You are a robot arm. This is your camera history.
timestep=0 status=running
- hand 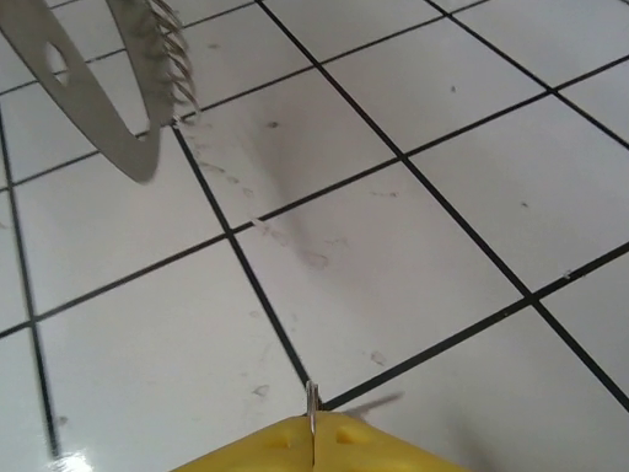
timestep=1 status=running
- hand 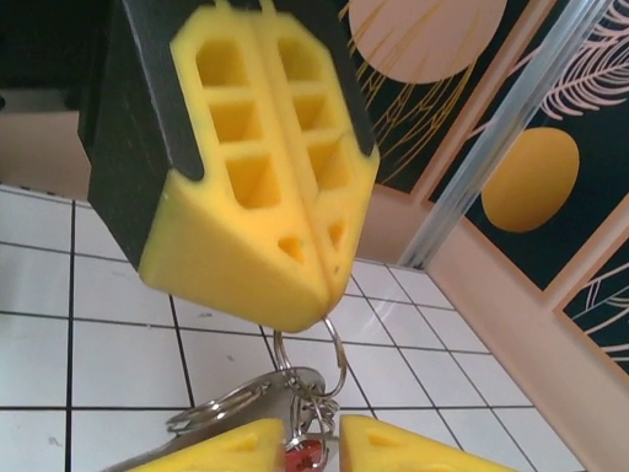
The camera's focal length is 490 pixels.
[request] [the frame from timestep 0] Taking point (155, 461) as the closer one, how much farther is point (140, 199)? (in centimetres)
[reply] 8.4 cm
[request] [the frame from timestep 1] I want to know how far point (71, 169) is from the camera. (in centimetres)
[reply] 63.8 cm
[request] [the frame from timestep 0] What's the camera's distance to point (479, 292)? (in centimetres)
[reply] 20.9 cm
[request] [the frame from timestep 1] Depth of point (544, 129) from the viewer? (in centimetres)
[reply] 80.1 cm
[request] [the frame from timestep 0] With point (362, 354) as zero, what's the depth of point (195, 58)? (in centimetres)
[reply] 14.1 cm
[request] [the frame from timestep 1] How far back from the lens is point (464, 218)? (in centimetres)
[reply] 90.6 cm
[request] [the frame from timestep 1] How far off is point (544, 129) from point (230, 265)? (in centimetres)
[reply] 82.8 cm
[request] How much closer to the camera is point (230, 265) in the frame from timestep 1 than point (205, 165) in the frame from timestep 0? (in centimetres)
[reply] 18.0 cm
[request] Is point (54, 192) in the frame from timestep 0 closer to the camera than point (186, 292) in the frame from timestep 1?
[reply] no
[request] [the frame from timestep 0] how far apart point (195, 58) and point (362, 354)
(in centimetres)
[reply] 24.3 cm
